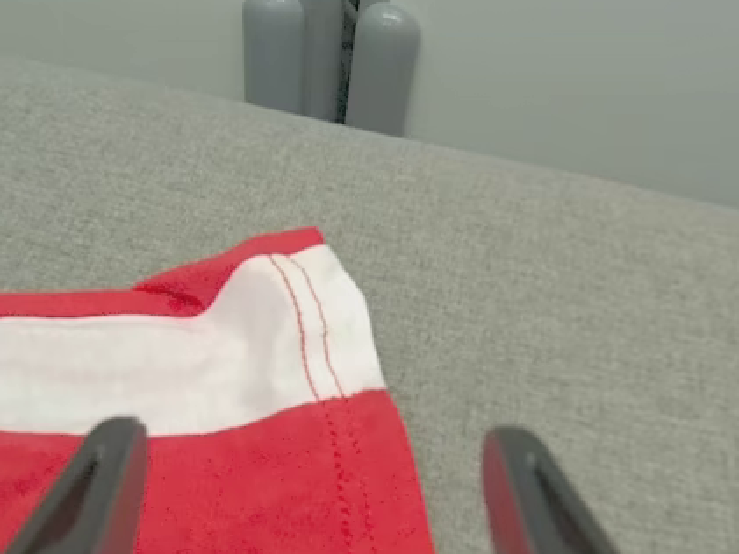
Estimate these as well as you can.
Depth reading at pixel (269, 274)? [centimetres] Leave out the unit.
19.0
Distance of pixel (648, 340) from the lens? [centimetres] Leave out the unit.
22.2
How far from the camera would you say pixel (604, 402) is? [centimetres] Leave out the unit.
20.4
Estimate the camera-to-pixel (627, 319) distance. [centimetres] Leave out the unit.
22.8
